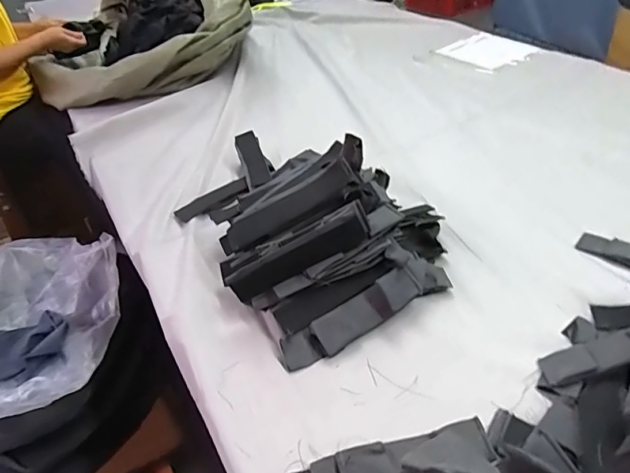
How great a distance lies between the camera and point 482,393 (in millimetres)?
513

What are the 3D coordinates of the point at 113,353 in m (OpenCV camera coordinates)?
(-0.401, 0.232, 0.904)

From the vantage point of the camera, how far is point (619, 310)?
22.73 inches

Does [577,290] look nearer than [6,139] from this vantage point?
Yes

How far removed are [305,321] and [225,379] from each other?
0.120 meters

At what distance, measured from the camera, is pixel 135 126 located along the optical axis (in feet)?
3.567

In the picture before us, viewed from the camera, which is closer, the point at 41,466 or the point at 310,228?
the point at 310,228

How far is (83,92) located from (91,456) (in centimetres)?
90.6

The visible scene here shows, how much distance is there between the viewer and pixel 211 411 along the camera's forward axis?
52.7cm

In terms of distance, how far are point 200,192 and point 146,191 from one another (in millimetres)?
145

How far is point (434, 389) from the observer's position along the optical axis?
52.0 cm

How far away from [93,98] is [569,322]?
1.228 metres

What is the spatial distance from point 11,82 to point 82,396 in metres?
0.962

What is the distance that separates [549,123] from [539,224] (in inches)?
14.91

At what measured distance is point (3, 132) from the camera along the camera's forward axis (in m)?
1.362

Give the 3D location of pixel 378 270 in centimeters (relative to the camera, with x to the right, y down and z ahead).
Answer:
(8.3, 4.5, 59.6)

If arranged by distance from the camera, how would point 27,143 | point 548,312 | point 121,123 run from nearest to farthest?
point 548,312, point 121,123, point 27,143

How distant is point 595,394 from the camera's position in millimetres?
478

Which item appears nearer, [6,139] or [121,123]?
[121,123]

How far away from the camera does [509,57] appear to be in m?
1.299

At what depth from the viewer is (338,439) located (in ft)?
1.576

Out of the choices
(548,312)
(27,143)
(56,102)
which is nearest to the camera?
(548,312)

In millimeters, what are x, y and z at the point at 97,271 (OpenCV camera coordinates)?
(-473, 76, 990)
